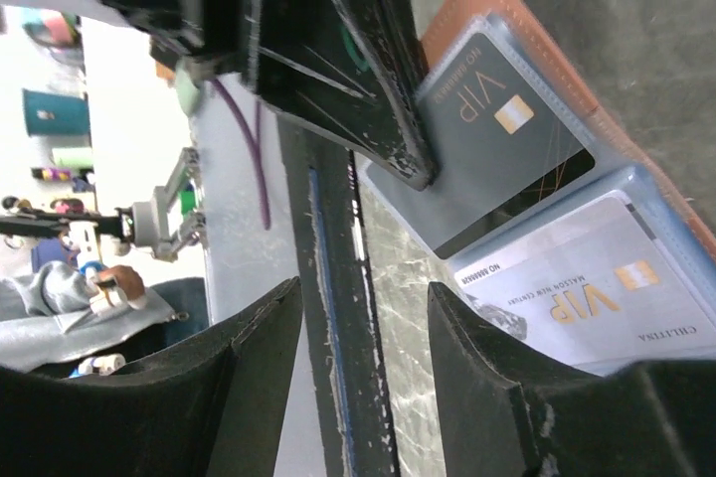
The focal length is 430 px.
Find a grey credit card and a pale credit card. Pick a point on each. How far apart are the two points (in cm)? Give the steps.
Grey credit card: pixel (509, 153), depth ≈ 14.4 cm
Pale credit card: pixel (580, 288), depth ≈ 15.2 cm
Offset across the image ≈ 5.4 cm
Depth offset = 15.2 - 14.4 = 0.8 cm
Straight-line distance = √(offset across the image² + depth offset²) = √(5.4² + 0.8²) = 5.5 cm
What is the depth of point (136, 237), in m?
0.967
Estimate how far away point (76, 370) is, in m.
0.928
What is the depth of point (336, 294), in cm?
38.1
